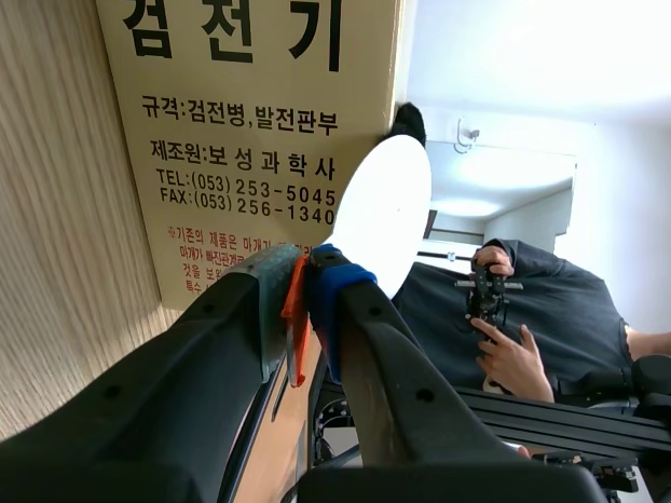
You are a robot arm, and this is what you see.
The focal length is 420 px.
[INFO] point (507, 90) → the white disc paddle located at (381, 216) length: 2.52 metres
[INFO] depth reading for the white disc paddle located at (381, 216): 0.16 metres
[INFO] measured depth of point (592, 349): 0.91 metres
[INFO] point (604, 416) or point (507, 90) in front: point (604, 416)
